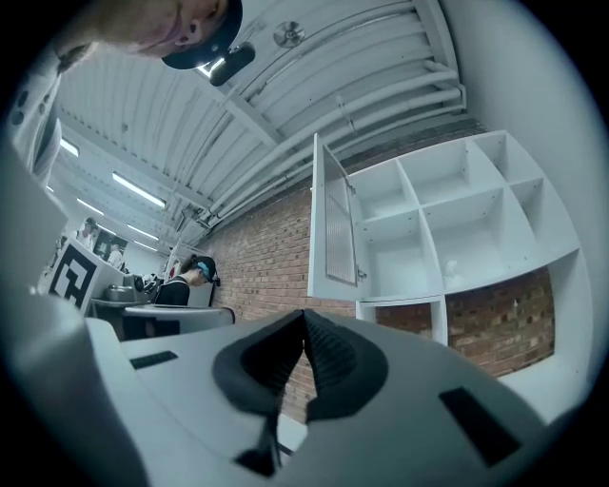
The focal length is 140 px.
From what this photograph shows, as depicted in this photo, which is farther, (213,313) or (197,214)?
(197,214)

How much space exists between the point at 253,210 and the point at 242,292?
3.651 ft

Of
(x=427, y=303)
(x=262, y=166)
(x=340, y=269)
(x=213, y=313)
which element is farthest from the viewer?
(x=262, y=166)

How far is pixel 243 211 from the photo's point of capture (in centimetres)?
216.7

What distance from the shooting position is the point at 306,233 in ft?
3.823

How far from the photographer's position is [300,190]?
145.5cm

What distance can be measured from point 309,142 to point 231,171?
1173 mm

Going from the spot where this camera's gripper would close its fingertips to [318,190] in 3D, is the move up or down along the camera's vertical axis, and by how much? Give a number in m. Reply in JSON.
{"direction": "up", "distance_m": 0.199}

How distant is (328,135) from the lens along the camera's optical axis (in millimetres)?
1030

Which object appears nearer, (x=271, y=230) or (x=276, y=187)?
(x=271, y=230)

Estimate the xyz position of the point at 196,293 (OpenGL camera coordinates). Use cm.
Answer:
(-140.0, -67.4, -156.7)

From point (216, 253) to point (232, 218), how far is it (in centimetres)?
67.1

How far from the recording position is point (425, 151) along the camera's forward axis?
19.70 inches

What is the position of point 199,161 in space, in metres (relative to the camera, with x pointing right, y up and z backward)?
(-1.467, 1.130, -1.606)

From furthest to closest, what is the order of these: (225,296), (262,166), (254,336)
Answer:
1. (225,296)
2. (262,166)
3. (254,336)

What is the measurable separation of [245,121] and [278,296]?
5.163 ft

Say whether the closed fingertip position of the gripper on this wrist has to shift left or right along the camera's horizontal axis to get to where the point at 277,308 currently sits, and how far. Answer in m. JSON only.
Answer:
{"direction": "left", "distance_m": 0.200}

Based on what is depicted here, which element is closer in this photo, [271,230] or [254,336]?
[254,336]

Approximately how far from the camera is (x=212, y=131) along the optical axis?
1.253 metres

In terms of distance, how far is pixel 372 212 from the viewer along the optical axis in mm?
805

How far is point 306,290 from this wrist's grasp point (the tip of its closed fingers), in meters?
0.902

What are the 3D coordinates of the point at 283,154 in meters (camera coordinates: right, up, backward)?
(-0.225, 0.936, -1.404)

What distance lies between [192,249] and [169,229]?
2548 millimetres

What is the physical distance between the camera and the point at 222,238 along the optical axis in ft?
7.660

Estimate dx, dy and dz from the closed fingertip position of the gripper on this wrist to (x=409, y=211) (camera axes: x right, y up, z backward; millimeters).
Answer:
(410, 168, -368)

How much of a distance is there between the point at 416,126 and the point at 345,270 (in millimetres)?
1414

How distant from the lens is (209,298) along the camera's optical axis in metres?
1.700
